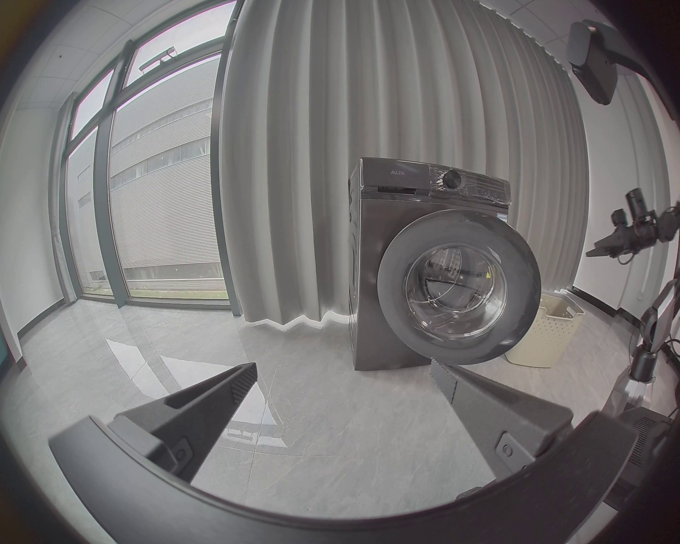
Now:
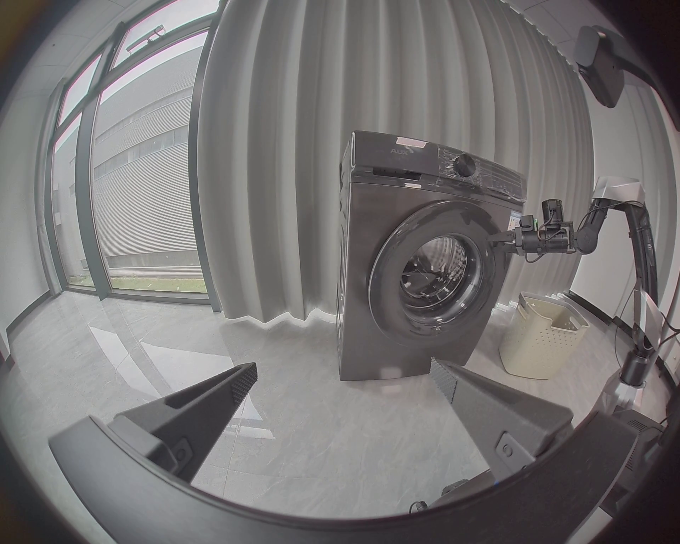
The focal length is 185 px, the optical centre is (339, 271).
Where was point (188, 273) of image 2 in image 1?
[208, 282]
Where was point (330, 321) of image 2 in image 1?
[343, 321]
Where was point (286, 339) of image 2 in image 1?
[303, 338]
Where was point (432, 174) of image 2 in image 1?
[425, 188]
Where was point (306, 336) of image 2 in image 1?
[322, 335]
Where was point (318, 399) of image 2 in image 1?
[336, 387]
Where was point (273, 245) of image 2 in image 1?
[291, 253]
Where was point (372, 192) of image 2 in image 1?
[378, 206]
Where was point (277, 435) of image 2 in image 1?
[300, 419]
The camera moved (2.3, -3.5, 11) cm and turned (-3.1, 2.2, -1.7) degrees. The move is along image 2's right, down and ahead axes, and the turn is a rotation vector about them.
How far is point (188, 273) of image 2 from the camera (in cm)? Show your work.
In image 1: (208, 282)
Lens distortion: too large to triangulate
Depth by eye: about 114.8 cm
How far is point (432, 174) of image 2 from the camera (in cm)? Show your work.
In image 1: (425, 188)
Lens distortion: too large to triangulate
Depth by eye: about 38.3 cm
